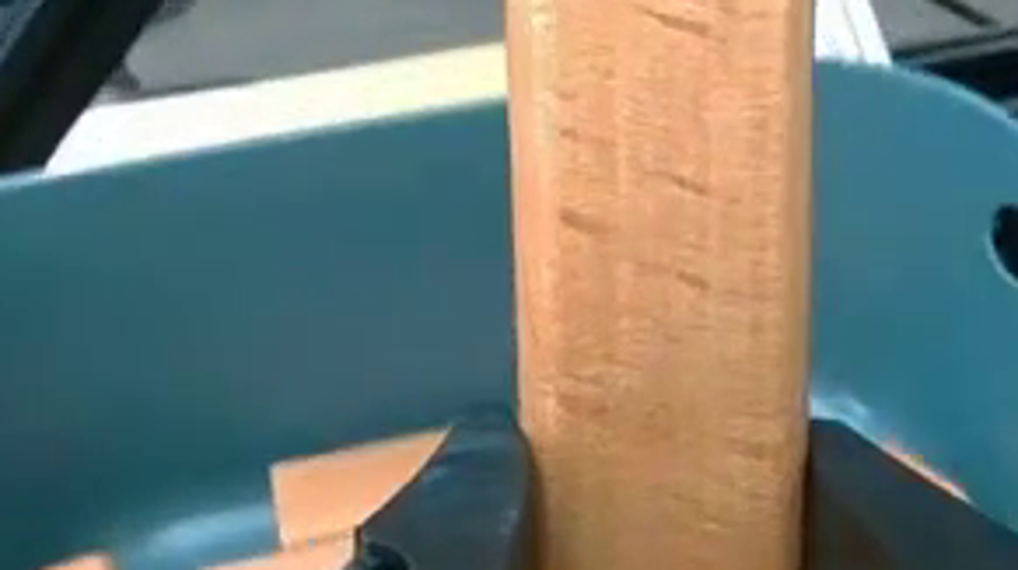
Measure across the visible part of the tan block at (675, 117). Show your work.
Physical size ≈ 2.4 cm
Opposite edges: (509, 117), (813, 117)
Size in the image = 813 - 509 = 304 px
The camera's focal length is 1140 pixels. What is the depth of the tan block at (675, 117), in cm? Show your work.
Depth = focal length · physical size / size in the image = 1140 · 2.4 / 304 = 9.0 cm
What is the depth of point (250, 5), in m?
2.805
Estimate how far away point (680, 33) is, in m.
0.087
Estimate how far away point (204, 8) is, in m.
2.787
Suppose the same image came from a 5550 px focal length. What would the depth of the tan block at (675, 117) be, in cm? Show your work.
Depth = focal length · physical size / size in the image = 5550 · 2.4 / 304 = 43.8 cm
